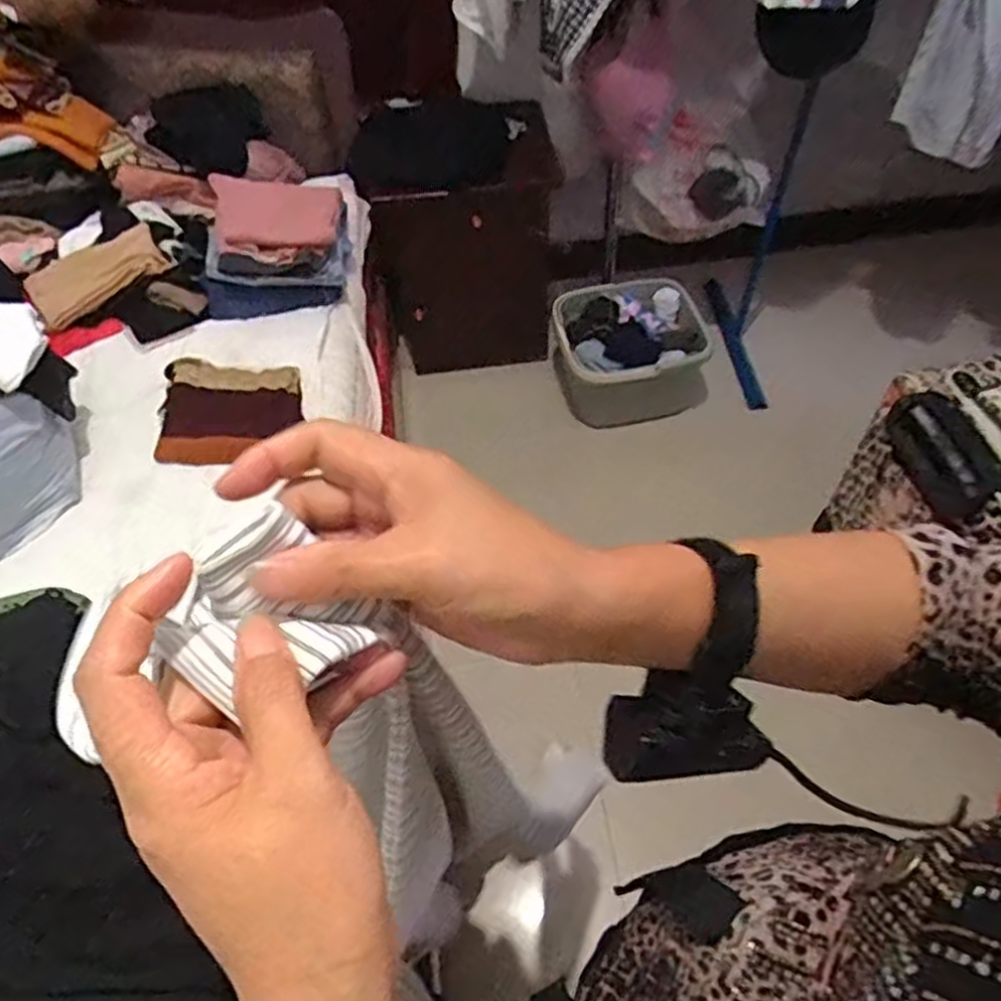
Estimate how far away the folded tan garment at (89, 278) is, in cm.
133.9
